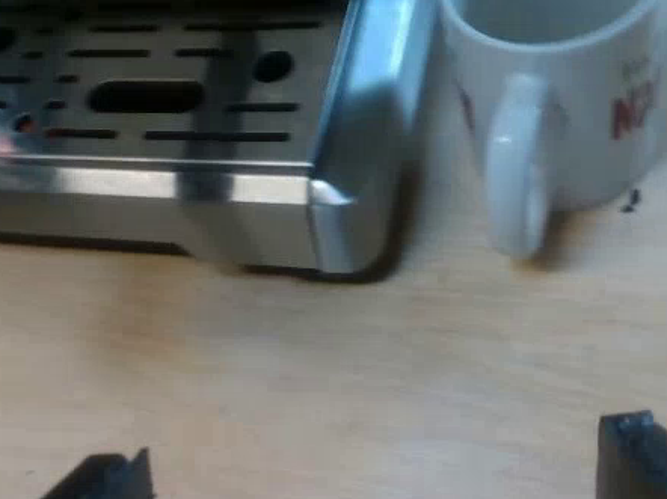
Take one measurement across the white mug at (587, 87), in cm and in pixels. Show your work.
Physical span ~ 7.6 cm
Endpoints: (457, 87), (658, 87)
Span in the image = 658 - 457 = 201 px
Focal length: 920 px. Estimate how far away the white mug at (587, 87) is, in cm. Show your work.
Depth = focal length * physical span / span in the image = 920 * 7.6 / 201 = 34.8 cm
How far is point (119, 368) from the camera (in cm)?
40.4
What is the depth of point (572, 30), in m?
0.391
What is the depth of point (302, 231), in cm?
37.2
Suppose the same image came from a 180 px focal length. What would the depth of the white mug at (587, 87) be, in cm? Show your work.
Depth = focal length * physical span / span in the image = 180 * 7.6 / 201 = 6.8 cm
